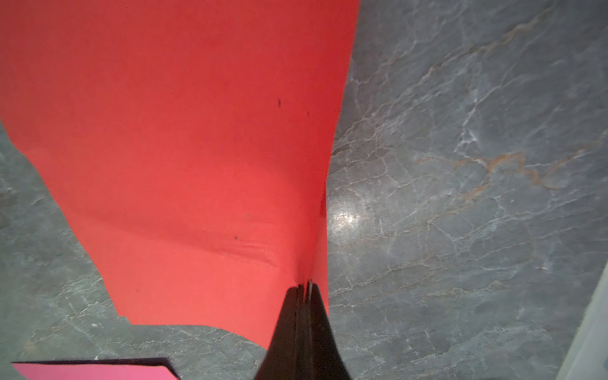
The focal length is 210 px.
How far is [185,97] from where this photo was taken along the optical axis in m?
0.094

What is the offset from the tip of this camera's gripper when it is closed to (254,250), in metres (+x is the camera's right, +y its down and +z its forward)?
(-0.028, -0.013, 0.034)

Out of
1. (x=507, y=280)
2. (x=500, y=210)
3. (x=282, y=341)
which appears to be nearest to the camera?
(x=282, y=341)

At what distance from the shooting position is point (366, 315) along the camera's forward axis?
15.3 cm

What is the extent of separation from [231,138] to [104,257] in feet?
0.384

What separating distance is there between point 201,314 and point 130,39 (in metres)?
0.161

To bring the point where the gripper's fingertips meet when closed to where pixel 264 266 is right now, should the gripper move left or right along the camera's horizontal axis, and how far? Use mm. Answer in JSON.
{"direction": "left", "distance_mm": 23}

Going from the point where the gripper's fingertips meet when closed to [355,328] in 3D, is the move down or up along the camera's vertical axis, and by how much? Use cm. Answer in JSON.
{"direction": "down", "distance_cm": 5.1}

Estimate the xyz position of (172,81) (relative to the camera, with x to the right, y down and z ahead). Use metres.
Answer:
(-0.055, -0.041, 0.091)

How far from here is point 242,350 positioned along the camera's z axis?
175 mm

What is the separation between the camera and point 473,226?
4.71 inches

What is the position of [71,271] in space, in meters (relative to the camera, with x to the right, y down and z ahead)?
(-0.152, 0.055, 0.141)

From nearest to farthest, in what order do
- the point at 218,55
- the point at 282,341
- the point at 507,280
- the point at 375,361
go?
1. the point at 282,341
2. the point at 218,55
3. the point at 507,280
4. the point at 375,361

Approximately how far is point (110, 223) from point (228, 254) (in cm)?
6.9

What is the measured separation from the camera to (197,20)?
8.2 centimetres

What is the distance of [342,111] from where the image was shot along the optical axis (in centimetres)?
9.5

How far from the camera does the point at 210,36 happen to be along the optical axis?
0.084 meters

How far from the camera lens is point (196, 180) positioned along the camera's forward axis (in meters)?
0.110

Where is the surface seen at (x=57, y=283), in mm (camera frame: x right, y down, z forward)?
(-167, 65, 147)

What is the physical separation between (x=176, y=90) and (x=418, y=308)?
0.626 ft

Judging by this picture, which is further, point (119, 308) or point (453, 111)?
point (119, 308)

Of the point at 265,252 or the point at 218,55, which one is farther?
the point at 265,252

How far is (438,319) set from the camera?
0.504 ft

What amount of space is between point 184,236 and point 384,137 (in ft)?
0.400

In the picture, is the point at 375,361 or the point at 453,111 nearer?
the point at 453,111

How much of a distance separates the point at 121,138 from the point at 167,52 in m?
0.046

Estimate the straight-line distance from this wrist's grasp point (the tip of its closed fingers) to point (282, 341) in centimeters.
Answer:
3.0
